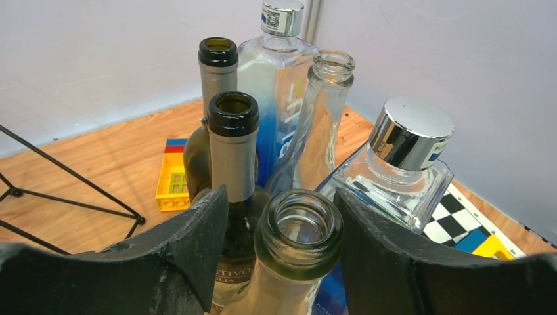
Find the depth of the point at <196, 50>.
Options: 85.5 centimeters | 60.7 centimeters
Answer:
60.7 centimeters
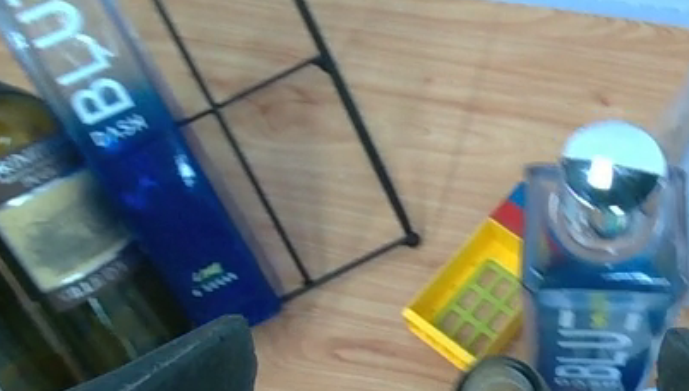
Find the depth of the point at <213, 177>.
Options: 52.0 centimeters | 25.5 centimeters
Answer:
52.0 centimeters
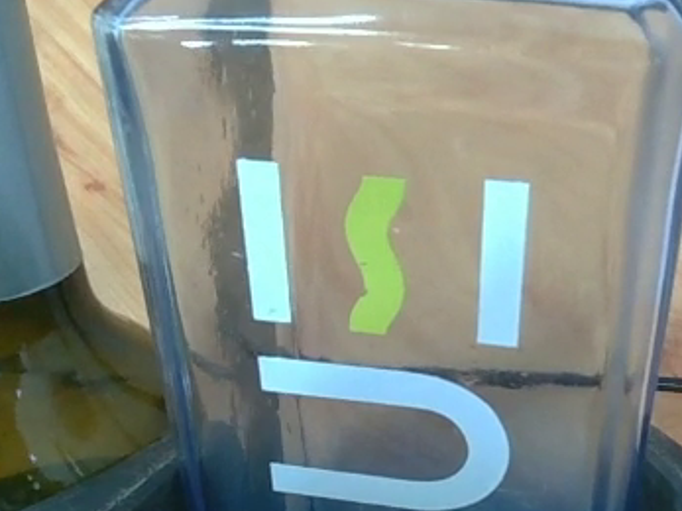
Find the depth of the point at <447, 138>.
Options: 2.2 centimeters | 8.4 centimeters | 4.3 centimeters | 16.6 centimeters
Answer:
8.4 centimeters
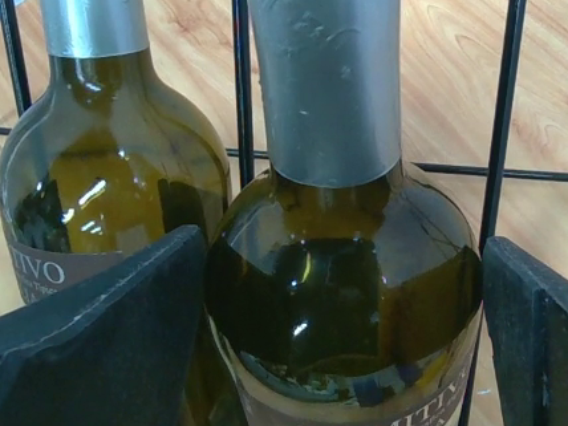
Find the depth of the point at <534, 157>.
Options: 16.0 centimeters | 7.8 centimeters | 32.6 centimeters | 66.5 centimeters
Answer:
32.6 centimeters
